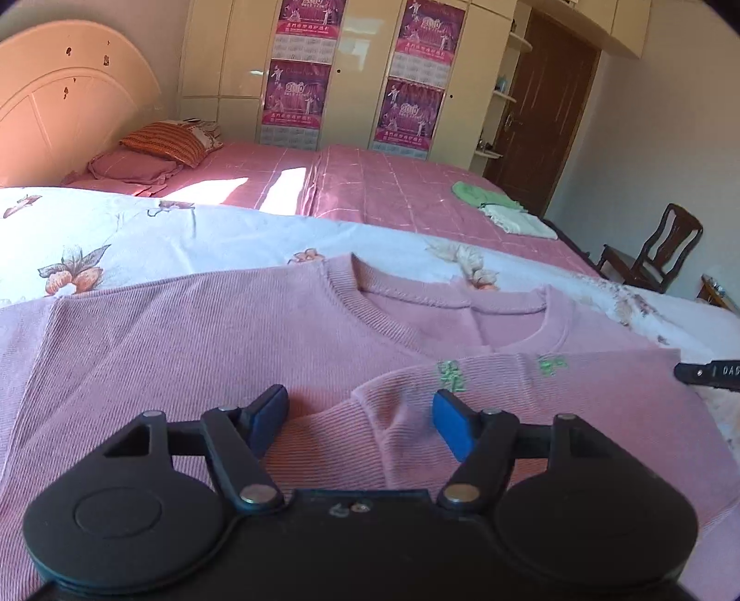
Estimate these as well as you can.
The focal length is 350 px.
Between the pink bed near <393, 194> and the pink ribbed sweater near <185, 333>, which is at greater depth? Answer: pink bed
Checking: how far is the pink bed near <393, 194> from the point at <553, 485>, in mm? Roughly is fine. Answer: 1150
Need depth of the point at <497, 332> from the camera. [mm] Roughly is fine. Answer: 218
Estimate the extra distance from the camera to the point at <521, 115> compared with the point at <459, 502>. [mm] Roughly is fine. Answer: 2272
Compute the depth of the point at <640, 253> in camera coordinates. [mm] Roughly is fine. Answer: 1869
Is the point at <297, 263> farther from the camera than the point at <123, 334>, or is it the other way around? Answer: point at <297, 263>
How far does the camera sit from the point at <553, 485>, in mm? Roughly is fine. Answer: 57
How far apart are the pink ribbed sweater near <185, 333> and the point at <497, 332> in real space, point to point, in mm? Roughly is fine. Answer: 189
